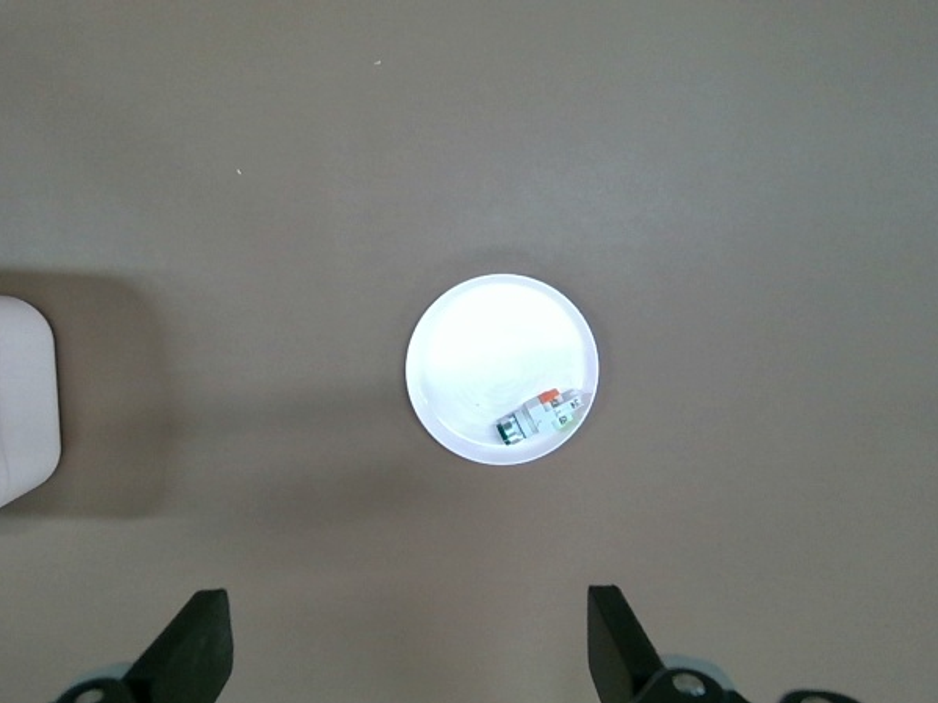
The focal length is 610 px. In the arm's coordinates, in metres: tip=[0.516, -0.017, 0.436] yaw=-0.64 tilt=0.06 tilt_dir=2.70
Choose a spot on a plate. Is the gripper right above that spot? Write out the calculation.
Plate: pixel (503, 340)
Spot straight below the gripper: (461, 384)
Gap right in the image ≈ 0.040 m
Gap up in the image ≈ 0.042 m
Image right, in the arm's axes = (cos(yaw), sin(yaw)) = (cos(-0.64), sin(-0.64)) = (0.802, -0.597)
Image up, in the arm's axes = (-sin(yaw), cos(yaw)) = (0.597, 0.802)
Move = gap right × image right + gap up × image up = 0.040 × (0.802, -0.597) + 0.042 × (0.597, 0.802) = (0.057, 0.010) m
Target = tip + move = (0.516, -0.017) + (0.057, 0.010) = (0.573, -0.007) m
Length of the move = √(0.057² + 0.010²) = 0.058 m
Lined up (within 0.02 m)? 0.058 ≥ 0.02, so no
